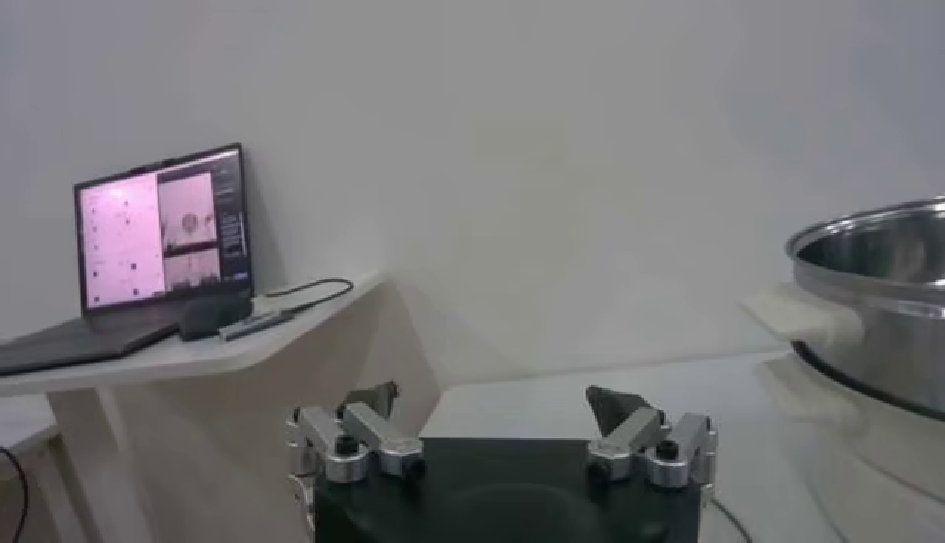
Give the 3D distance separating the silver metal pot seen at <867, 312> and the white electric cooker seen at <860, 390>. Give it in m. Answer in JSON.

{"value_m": 0.050}

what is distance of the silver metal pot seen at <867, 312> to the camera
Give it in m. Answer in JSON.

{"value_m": 0.278}

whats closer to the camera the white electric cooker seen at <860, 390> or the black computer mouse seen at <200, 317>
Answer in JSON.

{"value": "white electric cooker"}

